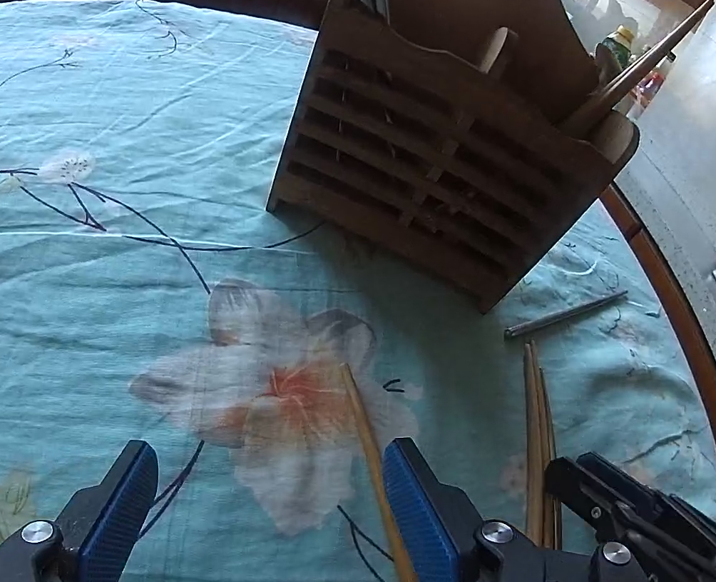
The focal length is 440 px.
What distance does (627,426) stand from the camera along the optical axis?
25.6cm

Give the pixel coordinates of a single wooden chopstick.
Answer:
[376,478]

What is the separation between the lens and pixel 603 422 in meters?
0.247

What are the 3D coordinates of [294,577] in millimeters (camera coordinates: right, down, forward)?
(-17, 96, 125)

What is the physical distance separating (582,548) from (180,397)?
213 millimetres

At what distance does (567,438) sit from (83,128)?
1.098ft

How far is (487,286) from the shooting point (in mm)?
240

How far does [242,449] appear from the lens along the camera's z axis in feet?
0.478

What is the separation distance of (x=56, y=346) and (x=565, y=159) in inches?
8.92

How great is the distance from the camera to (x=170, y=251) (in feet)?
0.606

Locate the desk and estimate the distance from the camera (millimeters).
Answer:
[16,263], 146 millimeters

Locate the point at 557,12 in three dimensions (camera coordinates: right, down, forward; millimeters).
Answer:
(113, -146, 182)

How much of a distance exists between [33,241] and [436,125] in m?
0.186

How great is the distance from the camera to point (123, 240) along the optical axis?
0.178 m

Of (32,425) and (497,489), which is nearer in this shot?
(32,425)

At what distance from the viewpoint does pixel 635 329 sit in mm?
339

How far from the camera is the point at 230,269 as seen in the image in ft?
0.634

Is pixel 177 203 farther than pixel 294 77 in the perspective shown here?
No

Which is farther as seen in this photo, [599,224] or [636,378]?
[599,224]
